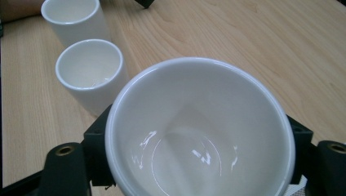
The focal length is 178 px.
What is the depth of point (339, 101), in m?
0.242
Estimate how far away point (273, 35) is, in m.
0.300
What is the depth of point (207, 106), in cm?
9.3
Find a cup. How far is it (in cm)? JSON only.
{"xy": [204, 101], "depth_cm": 9.3}
